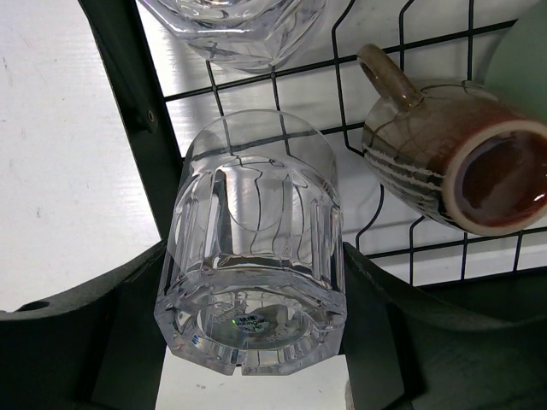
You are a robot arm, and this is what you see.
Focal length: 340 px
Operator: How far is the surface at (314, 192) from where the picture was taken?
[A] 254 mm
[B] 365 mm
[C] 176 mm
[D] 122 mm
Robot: D
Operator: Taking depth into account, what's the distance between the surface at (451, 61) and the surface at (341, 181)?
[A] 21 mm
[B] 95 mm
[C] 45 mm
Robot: B
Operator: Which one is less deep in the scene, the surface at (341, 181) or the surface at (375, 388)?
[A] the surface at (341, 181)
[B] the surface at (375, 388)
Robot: B
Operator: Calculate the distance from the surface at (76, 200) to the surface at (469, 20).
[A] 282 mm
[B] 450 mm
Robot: A
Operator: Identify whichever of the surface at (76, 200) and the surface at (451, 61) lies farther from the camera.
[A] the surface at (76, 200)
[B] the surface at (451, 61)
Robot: A
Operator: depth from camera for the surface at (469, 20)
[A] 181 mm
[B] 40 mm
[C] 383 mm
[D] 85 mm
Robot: A
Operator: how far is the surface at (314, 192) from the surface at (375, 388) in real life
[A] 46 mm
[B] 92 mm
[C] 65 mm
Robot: C
